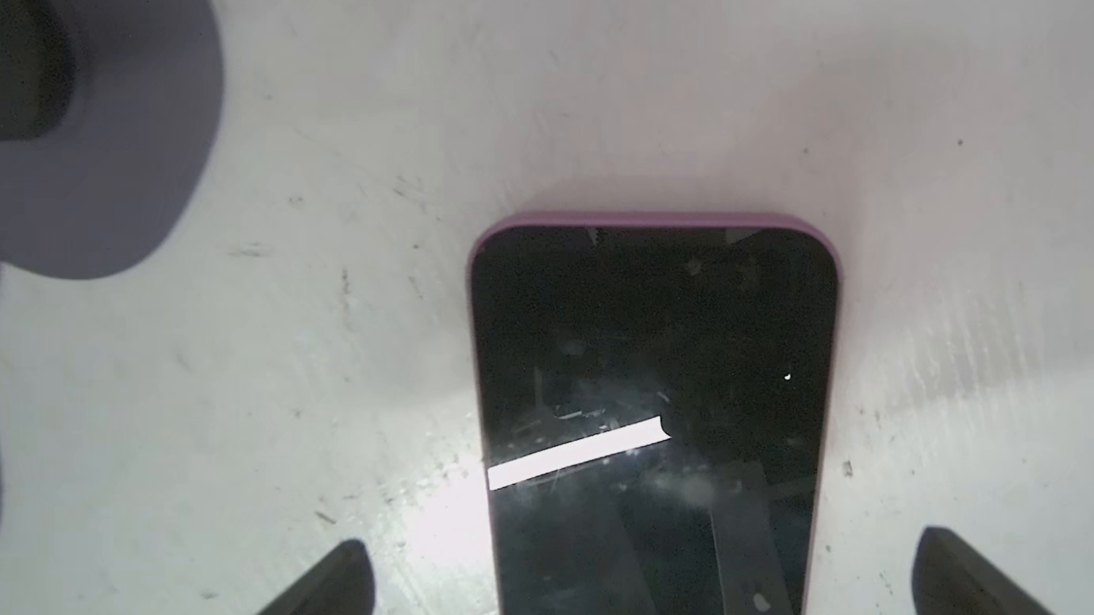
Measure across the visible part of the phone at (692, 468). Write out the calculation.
Physical size ≈ 6.9 cm
Endpoints: (487, 468), (818, 468)
Size in pixels = 818 - 487 = 331 px
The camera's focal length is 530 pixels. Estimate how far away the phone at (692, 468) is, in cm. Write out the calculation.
Depth = focal length × physical size / size in pixels = 530 × 6.9 / 331 = 11.0 cm
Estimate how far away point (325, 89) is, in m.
0.102
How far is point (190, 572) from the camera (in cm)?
13.3
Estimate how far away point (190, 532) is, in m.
0.130
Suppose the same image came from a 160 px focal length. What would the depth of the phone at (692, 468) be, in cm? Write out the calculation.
Depth = focal length × physical size / size in pixels = 160 × 6.9 / 331 = 3.3 cm
